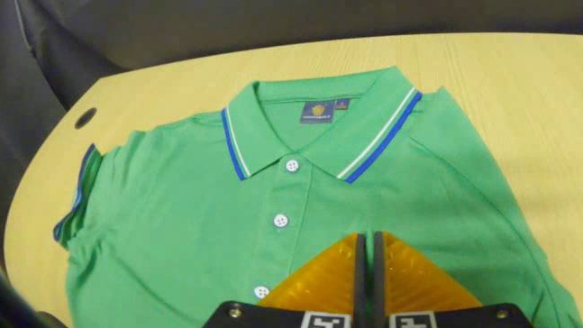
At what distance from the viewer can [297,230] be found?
0.176 metres

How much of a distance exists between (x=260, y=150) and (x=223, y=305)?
0.486 ft

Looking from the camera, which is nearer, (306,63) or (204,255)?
(204,255)

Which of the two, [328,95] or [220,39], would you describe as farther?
[220,39]

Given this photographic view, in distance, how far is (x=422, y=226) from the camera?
149mm

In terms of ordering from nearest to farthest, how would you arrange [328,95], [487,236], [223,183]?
1. [487,236]
2. [223,183]
3. [328,95]

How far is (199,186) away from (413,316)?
0.189m

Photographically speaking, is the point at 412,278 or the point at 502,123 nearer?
the point at 412,278

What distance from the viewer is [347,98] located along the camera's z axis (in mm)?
239

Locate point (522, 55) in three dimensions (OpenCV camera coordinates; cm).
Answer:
(23.2, -12.1, 20.4)

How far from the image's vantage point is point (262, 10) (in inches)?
12.57

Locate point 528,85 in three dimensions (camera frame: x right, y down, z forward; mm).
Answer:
(205, -72, 180)

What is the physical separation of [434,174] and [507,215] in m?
0.056

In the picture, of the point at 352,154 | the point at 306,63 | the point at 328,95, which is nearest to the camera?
the point at 352,154

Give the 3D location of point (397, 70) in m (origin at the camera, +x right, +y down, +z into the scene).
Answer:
(0.094, -0.095, 0.233)

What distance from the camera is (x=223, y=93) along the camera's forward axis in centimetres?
31.0

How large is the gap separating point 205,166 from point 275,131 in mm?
68

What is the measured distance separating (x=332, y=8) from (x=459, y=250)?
315 millimetres

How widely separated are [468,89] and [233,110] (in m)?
0.210

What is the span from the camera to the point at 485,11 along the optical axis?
233 millimetres

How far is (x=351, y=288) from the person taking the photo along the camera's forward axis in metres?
0.099

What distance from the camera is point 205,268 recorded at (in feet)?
0.589

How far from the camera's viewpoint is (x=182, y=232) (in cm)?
20.3
